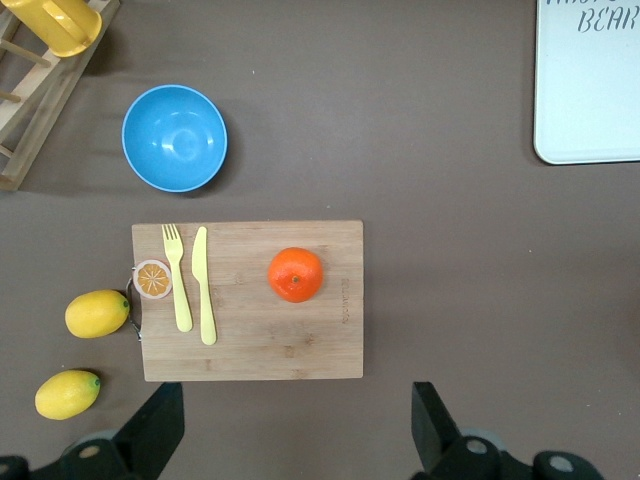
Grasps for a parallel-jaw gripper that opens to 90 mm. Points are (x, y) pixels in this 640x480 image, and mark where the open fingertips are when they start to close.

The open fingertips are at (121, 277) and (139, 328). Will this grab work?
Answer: No

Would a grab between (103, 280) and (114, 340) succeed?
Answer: Yes

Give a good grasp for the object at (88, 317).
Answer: [[85, 285], [117, 337]]

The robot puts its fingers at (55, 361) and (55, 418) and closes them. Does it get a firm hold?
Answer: Yes

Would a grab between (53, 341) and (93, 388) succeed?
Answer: No

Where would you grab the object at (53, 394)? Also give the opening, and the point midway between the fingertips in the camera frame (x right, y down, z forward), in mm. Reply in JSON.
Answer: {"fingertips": [[51, 368], [93, 412]], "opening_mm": 88, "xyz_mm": [-368, 215, 564]}

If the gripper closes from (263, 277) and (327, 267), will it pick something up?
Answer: Yes

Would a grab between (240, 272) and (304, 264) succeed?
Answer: No

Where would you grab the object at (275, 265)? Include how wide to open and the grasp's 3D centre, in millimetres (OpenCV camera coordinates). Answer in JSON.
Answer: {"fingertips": [[263, 264], [327, 281]], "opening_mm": 90, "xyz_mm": [-37, 39, 532]}

